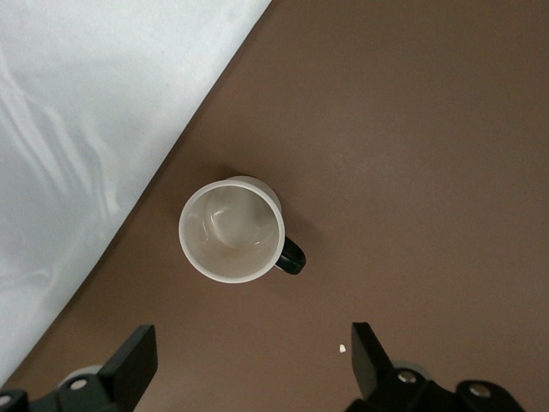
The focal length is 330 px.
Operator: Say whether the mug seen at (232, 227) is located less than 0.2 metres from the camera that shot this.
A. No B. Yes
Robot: A. No
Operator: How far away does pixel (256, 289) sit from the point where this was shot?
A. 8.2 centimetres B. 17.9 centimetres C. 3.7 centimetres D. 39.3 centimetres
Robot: D. 39.3 centimetres
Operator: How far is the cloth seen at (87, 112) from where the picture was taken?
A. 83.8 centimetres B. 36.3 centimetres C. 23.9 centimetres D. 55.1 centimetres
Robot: B. 36.3 centimetres
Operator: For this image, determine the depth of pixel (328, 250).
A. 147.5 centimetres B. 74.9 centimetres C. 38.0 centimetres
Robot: C. 38.0 centimetres
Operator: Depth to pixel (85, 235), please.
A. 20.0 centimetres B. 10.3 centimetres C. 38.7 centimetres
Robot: C. 38.7 centimetres
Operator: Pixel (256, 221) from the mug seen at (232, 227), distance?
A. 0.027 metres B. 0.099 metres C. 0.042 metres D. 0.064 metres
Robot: A. 0.027 metres
